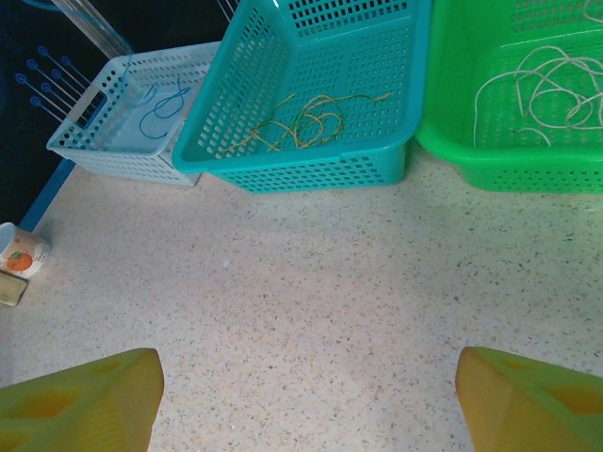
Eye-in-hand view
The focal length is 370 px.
For the spot at (x=416, y=191) versus the spot at (x=397, y=407), the deeper object is the spot at (x=416, y=191).
From the lens, the spot at (x=86, y=166) is about 62.4 centimetres away.
The spot at (x=382, y=33) lies at roughly 51.1 centimetres from the camera.
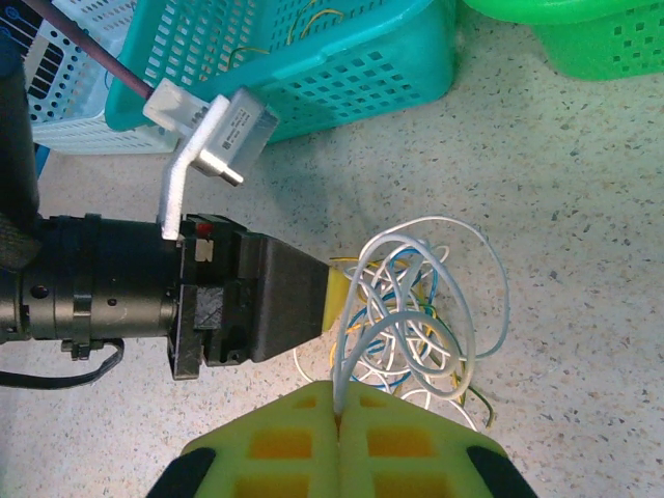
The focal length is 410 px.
For the spot at (x=421, y=439) versus the spot at (x=259, y=25), the deeper object is the spot at (x=259, y=25).
From the lens, the spot at (x=350, y=275) is about 26.2 centimetres away.
The spot at (x=527, y=123) lies at roughly 23.3 centimetres from the camera.
